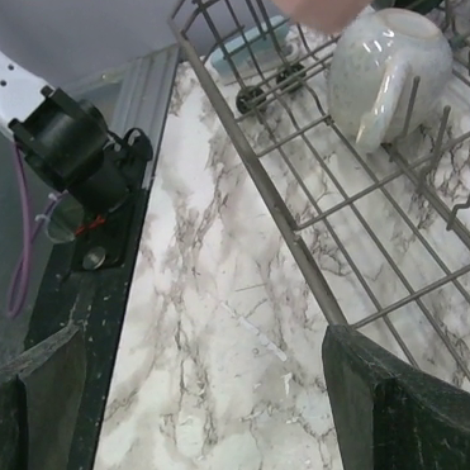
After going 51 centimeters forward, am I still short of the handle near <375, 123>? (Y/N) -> N
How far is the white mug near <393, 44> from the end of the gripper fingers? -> I estimate 32.2 centimeters.
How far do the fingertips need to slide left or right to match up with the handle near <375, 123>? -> 12.2 centimeters to the right, roughly.
